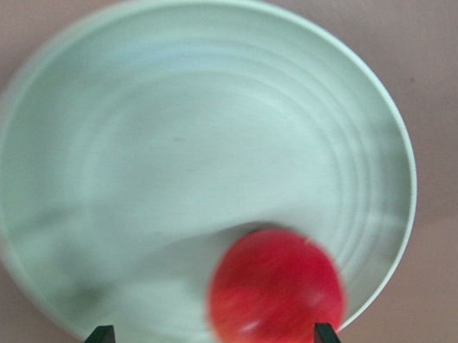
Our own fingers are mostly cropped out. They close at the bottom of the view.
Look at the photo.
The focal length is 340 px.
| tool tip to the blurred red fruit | 3.3 cm |
